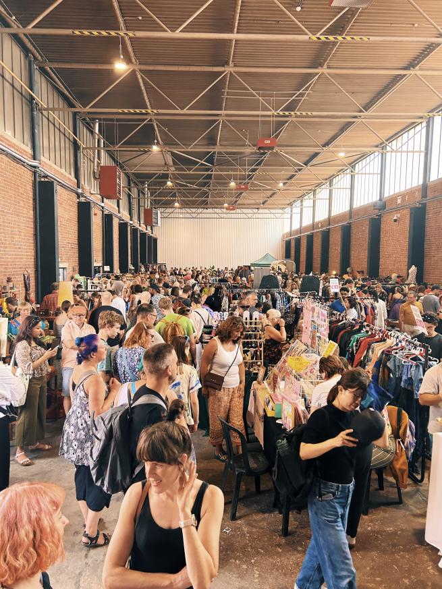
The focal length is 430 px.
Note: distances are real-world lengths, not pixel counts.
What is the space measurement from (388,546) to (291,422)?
1189 mm

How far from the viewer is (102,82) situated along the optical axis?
11719 millimetres

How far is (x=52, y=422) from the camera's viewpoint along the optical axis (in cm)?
587

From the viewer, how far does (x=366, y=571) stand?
3105 mm

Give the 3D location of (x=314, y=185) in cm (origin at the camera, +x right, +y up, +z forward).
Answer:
(604, 700, 2748)

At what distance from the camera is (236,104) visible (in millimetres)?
13211

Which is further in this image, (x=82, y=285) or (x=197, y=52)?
(x=82, y=285)

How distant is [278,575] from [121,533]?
6.36 feet

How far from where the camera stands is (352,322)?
6.75 metres

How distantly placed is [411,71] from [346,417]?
8857mm

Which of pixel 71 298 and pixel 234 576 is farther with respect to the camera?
pixel 71 298

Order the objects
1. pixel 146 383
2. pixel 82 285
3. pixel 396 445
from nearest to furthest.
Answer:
pixel 146 383 < pixel 396 445 < pixel 82 285

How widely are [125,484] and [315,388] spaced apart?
181 centimetres

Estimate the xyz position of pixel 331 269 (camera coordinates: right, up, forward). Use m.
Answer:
(6.75, 1.52, 26.03)

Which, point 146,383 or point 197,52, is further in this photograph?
point 197,52

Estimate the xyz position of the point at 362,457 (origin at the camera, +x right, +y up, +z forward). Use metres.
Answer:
(0.95, -1.09, 2.86)

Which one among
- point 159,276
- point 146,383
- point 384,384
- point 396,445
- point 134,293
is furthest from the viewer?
point 159,276

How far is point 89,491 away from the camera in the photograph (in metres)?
3.21

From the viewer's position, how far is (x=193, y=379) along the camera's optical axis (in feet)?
12.4

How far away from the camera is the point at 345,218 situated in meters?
24.0

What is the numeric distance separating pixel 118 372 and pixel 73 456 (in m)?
1.08

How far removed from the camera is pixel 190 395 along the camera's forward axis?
3.76 m

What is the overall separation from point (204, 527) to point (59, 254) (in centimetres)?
1152
